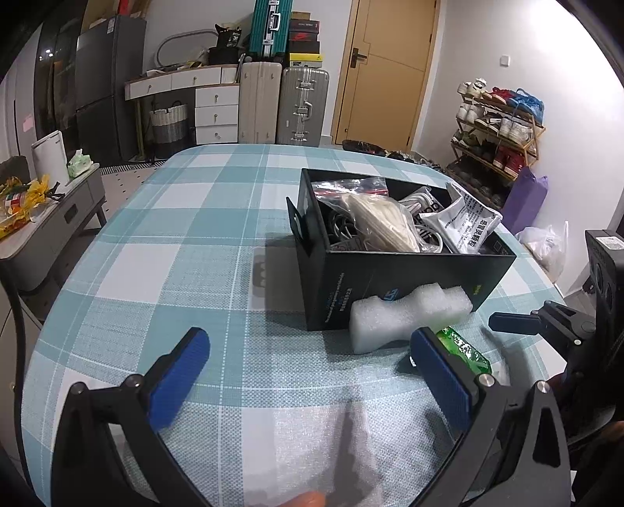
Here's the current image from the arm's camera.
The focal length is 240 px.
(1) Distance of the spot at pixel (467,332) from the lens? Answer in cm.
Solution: 17.8 cm
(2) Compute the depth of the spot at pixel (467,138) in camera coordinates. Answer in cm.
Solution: 130.0 cm
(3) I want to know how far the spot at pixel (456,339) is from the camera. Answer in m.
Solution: 0.161 m
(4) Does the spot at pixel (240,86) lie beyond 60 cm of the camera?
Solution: yep
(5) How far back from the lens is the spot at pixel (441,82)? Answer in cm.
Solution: 165.9 cm
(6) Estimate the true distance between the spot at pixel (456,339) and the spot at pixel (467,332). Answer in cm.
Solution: 3.1 cm
